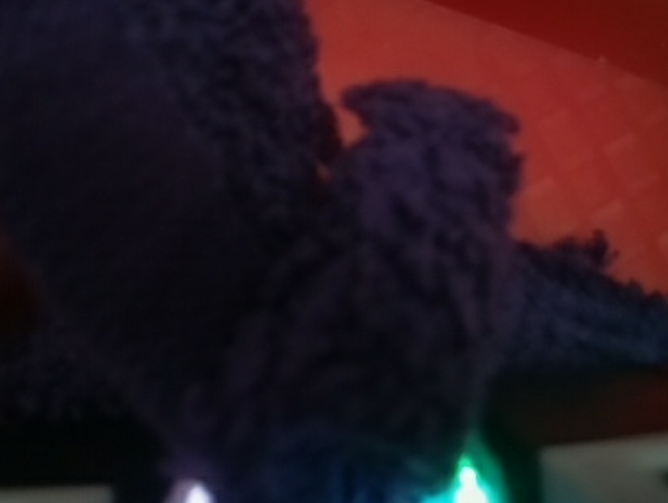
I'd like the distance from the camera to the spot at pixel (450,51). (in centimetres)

About 8.6 cm.

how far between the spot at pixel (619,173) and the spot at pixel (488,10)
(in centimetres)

About 3.3 cm.

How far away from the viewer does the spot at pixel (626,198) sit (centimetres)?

About 8.6 cm.

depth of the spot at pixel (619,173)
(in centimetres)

About 8.6 cm.

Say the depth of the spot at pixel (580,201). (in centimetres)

About 8.5 cm.

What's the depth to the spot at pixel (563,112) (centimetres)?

About 8.6 cm.

